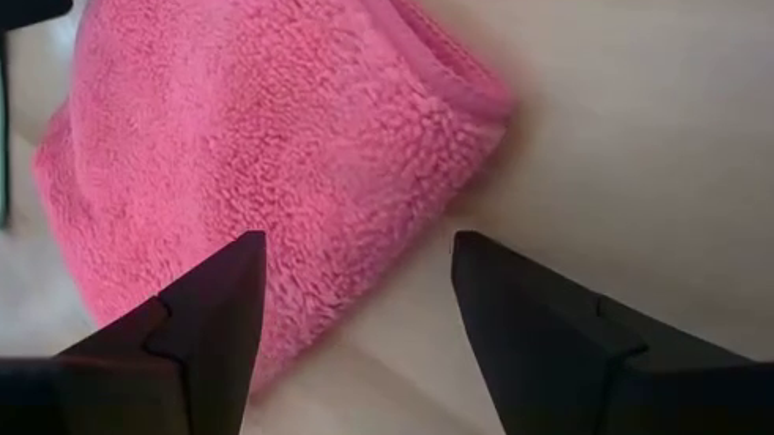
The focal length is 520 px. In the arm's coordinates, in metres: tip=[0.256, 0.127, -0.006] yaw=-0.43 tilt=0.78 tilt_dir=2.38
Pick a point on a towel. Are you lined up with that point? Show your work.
Towel: pixel (281, 111)
Going straight down, the gripper lands at: (408, 236)
Offset right in the image ≈ -0.039 m
Offset up in the image ≈ 0.028 m
Image right, in the arm's axes = (cos(yaw), sin(yaw)) = (cos(-0.43), sin(-0.43)) = (0.909, -0.417)
Image up, in the arm's axes = (-sin(yaw), cos(yaw)) = (0.417, 0.909)
Move = offset right × image right + offset up × image up = -0.039 × (0.909, -0.417) + 0.028 × (0.417, 0.909) = (-0.024, 0.042) m
Goal = tip + move = (0.256, 0.127) + (-0.024, 0.042) = (0.232, 0.169) m
Distance to move = √((-0.024)² + 0.042²) = 0.048 m
Lined up (within 0.02 m)? 0.048 ≥ 0.02, so no
